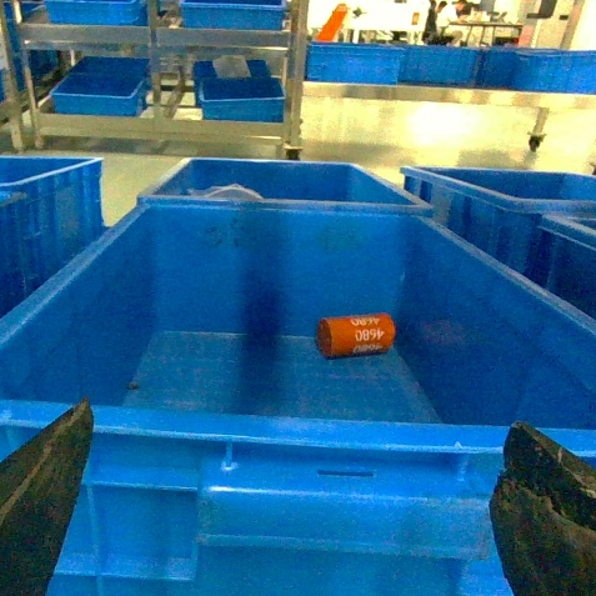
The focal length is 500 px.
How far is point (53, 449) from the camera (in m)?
0.087
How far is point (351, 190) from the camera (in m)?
0.965
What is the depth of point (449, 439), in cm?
17.2
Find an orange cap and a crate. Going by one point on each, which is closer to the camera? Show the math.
Orange cap: pixel (360, 334), depth: about 55.4 cm
Crate: pixel (270, 462), depth: about 17.8 cm
Compare the depths: 17.8 < 55.4
Closer: crate
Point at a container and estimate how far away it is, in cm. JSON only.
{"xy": [492, 206], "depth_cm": 63.2}
